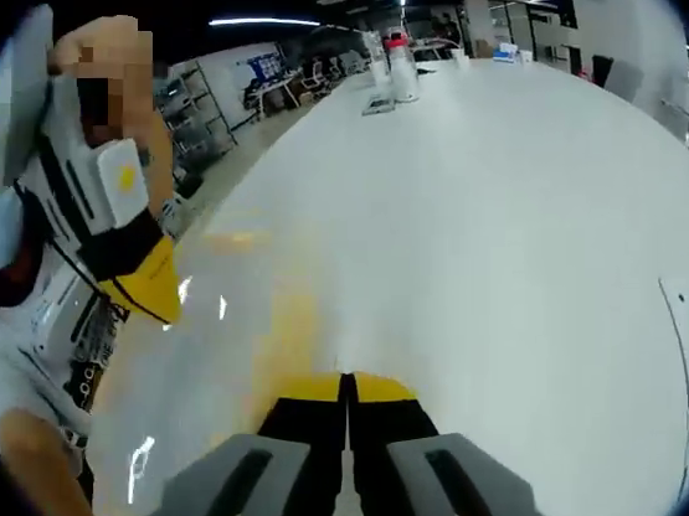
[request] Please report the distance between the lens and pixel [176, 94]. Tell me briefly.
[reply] Pixel [176, 94] has a depth from the camera of 130.6 in.
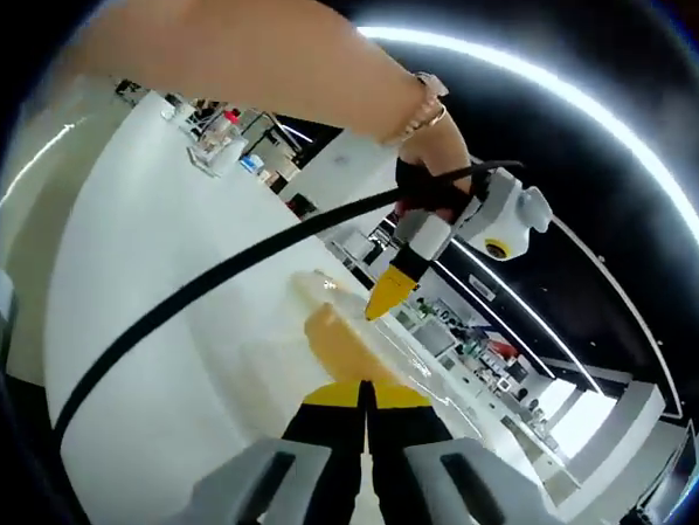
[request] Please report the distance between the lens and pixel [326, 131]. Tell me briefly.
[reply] Pixel [326, 131] has a depth from the camera of 149.7 in.
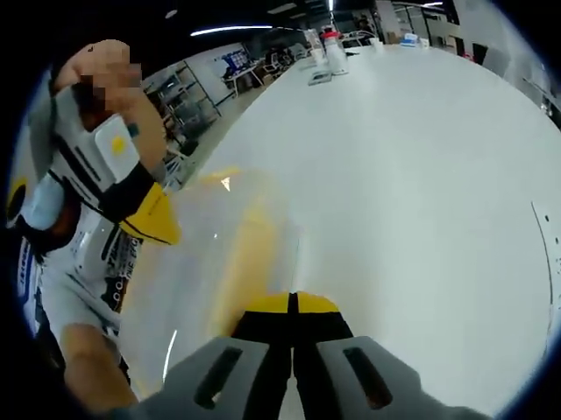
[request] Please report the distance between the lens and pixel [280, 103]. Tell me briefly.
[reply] Pixel [280, 103] has a depth from the camera of 17.7 in.
